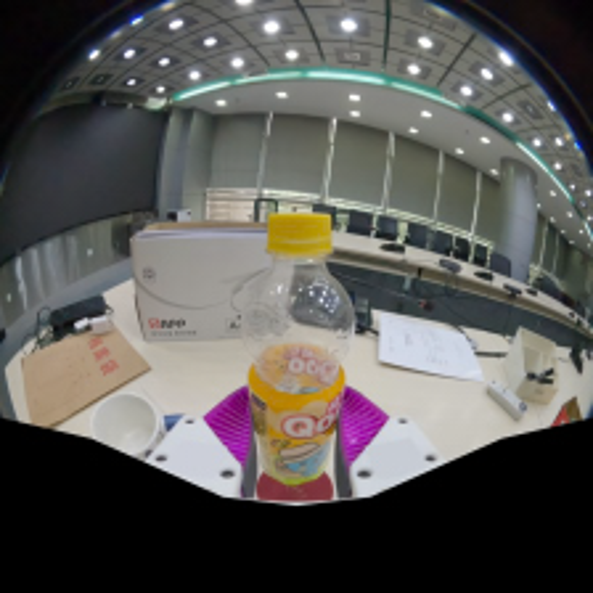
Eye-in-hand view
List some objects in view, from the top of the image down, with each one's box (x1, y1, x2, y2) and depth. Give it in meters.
- black chair: [347, 212, 373, 236]; 4.482 m
- black chair: [376, 214, 397, 241]; 4.614 m
- white cardboard box: [132, 222, 270, 342]; 0.388 m
- black chair: [405, 222, 429, 249]; 4.457 m
- black chair: [432, 230, 453, 254]; 4.374 m
- black chair: [453, 238, 471, 262]; 4.728 m
- black chair: [474, 244, 487, 267]; 4.636 m
- white paper sheet: [379, 312, 484, 381]; 0.501 m

